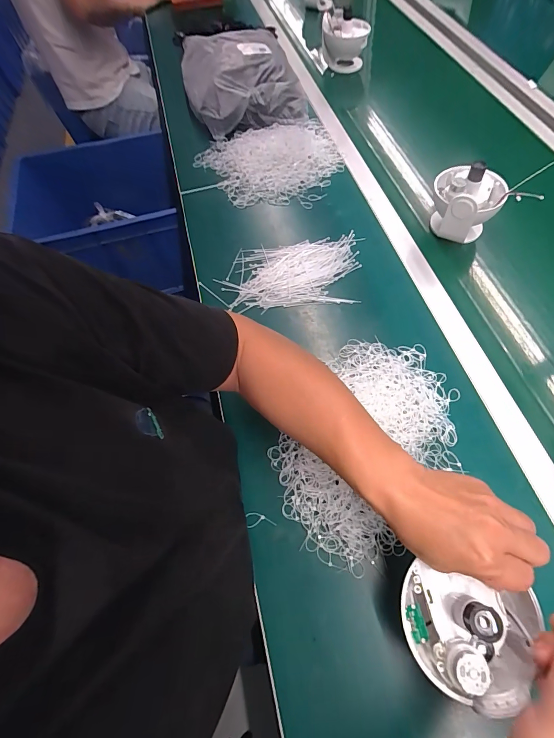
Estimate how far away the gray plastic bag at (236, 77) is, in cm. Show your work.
Endpoints: (185, 92), (290, 66)
True span ≈ 25.3 cm
Span in the image = √((290 − 185)² + (92 − 66)²) = 108 px
Focal length ≈ 340 px
Depth = focal length × true span ÷ span in the image = 340 × 25.3 ÷ 108 = 79.6 cm
